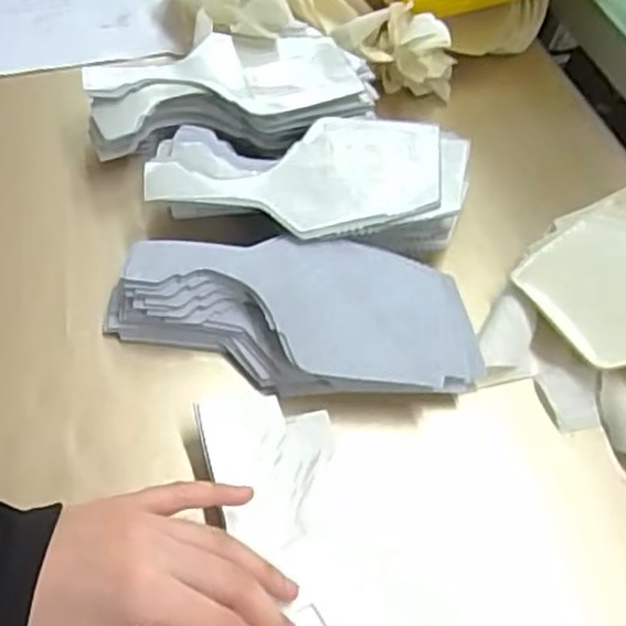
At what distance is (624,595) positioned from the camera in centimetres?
43.0

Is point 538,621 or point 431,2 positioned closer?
point 538,621

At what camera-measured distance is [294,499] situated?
41.3 centimetres

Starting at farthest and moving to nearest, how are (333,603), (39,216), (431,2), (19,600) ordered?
(431,2) → (39,216) → (333,603) → (19,600)

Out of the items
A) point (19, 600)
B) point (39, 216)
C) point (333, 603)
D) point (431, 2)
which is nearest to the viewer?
point (19, 600)

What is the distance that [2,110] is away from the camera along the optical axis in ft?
1.84

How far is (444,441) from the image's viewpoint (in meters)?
0.46

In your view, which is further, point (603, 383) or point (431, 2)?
point (431, 2)

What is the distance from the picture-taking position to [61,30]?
0.60 metres

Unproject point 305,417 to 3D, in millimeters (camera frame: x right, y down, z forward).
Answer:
(-6, 58, 440)

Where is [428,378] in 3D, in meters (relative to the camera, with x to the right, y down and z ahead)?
(0.060, 0.035, 0.440)

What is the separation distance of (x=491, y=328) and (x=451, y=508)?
11.7 centimetres

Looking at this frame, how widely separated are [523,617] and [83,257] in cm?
32.3

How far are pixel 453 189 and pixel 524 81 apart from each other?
8.30 inches

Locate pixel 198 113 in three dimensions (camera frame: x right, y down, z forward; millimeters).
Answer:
(-81, -140, 530)

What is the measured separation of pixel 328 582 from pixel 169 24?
18.24 inches

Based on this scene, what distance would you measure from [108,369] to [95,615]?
0.17 m

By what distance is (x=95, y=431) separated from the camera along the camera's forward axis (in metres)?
0.42

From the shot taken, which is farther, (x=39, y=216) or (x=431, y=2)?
(x=431, y=2)

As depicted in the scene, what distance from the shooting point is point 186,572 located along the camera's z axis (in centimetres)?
33.2

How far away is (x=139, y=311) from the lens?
44.7 centimetres

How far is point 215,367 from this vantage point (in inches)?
18.05

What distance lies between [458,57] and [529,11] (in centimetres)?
7.6
